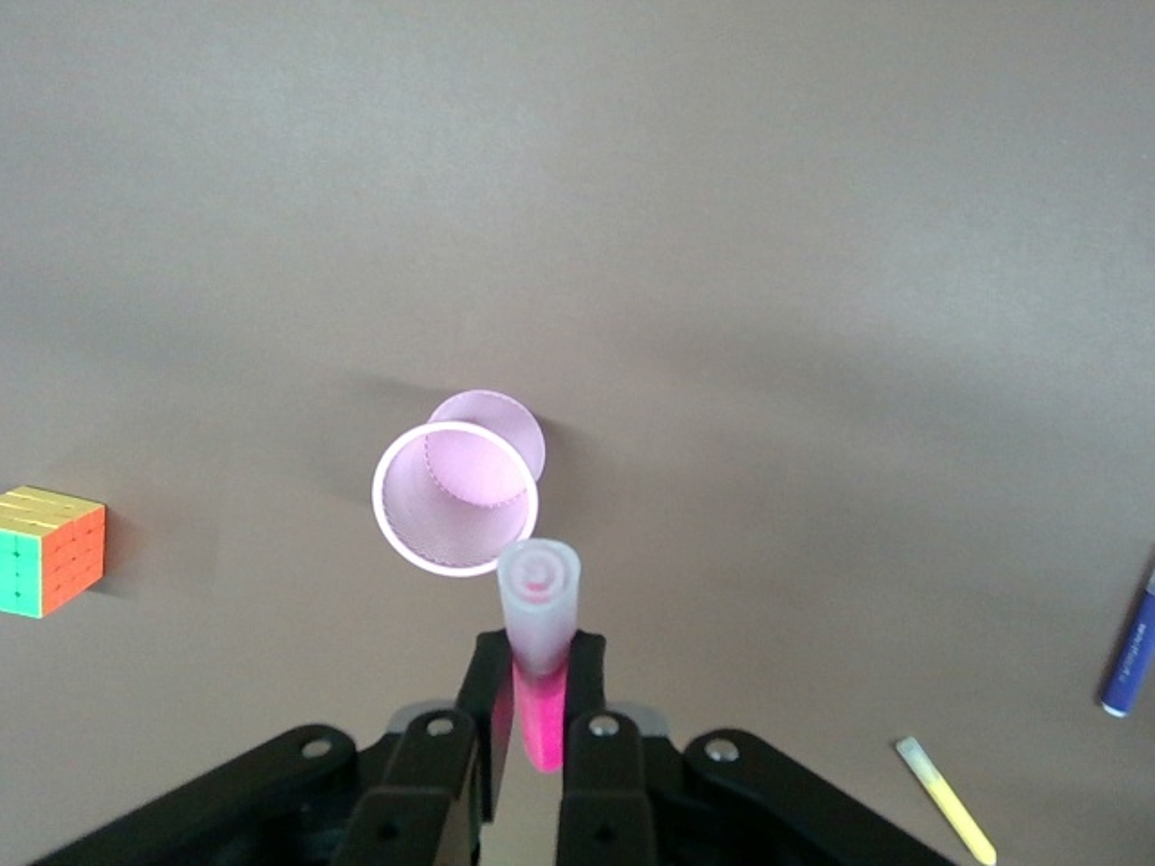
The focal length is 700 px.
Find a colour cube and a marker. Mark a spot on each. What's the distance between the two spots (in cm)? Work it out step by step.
Colour cube: at (51, 551), depth ≈ 44.9 cm
Marker: at (538, 623), depth ≈ 14.3 cm
Gap in the image plane ≈ 33.7 cm
Depth gap = 44.9 − 14.3 = 30.6 cm
Total distance = √(gap in the image plane² + depth gap²) = √(33.7² + 30.6²) = 45.5 cm
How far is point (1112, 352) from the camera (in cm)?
44.2
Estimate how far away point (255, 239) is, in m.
0.439
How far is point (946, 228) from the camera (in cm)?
42.4
